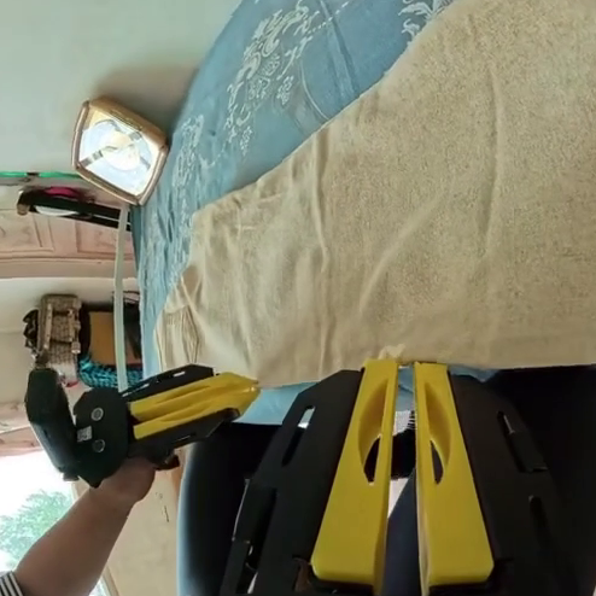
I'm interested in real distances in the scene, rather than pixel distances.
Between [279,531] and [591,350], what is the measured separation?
0.158 metres

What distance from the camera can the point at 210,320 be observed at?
540mm

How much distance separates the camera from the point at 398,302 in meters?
0.228

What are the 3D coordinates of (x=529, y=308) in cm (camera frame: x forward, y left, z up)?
(15.0, -11.9, -0.1)

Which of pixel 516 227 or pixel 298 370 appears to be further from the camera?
pixel 298 370

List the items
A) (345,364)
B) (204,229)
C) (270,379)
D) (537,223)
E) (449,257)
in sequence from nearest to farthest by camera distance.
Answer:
(537,223) → (449,257) → (345,364) → (270,379) → (204,229)

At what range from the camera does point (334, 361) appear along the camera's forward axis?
0.922ft

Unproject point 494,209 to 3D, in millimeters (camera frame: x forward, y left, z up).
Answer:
(175, -109, 57)

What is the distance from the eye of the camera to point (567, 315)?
0.131 m

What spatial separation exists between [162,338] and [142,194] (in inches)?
31.90

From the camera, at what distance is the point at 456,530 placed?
52 mm

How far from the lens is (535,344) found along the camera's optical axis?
14.4cm

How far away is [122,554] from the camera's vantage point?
2.450 metres

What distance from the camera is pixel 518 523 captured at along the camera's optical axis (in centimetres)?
4.8

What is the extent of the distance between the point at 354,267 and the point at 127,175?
4.347 feet

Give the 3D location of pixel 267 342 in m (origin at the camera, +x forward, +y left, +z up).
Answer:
(0.384, 0.035, -0.048)

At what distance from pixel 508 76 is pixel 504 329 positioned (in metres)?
0.172

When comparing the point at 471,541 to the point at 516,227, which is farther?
the point at 516,227

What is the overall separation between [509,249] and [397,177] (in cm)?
11.2

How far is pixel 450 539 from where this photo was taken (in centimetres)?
5.0

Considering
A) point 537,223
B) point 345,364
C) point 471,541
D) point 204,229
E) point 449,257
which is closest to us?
point 471,541

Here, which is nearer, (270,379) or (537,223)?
(537,223)

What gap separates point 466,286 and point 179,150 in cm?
103.0
